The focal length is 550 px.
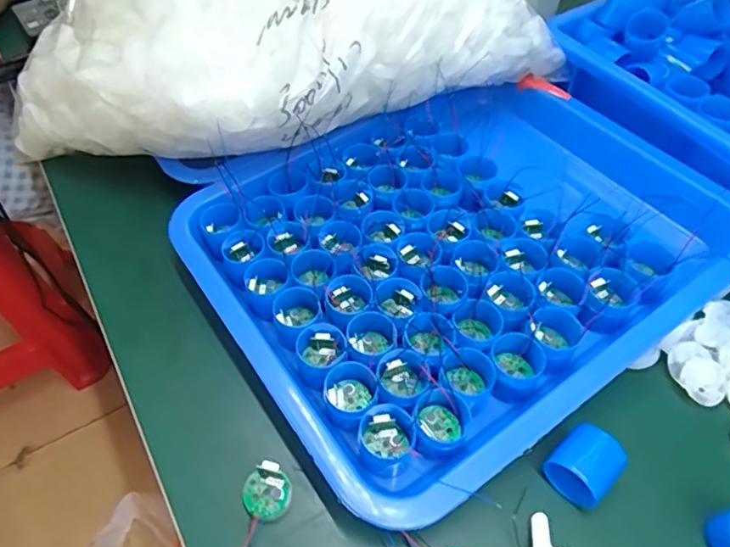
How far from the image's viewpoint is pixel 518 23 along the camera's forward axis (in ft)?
1.42

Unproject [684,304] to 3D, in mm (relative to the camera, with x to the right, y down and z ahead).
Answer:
(187, 17, 345)

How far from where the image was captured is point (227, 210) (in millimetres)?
378

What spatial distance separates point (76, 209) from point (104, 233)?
3.6 cm

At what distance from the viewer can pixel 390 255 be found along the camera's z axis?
367mm

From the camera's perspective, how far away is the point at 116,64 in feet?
1.16

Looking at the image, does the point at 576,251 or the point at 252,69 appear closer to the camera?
the point at 252,69

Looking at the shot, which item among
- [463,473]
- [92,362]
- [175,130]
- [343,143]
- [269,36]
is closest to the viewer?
[463,473]

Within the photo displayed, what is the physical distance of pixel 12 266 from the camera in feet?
2.73

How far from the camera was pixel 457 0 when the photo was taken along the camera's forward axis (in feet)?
1.31

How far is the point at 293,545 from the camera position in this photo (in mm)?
286

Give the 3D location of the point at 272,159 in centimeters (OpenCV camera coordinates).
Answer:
(-6.9, -8.5, 40.4)

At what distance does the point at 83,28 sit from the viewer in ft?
1.23

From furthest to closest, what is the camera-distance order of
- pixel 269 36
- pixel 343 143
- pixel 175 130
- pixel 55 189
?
1. pixel 55 189
2. pixel 343 143
3. pixel 175 130
4. pixel 269 36

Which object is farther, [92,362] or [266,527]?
[92,362]

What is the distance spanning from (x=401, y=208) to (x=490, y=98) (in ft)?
0.47

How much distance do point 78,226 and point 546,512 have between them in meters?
0.41

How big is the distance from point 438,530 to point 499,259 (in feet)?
0.53

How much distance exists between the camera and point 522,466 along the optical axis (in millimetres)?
308

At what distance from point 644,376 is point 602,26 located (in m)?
0.30

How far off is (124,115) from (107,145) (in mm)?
45

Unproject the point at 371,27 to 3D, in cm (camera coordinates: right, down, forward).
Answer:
(0.4, -16.2, 35.7)

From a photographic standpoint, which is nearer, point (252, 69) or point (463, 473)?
point (463, 473)
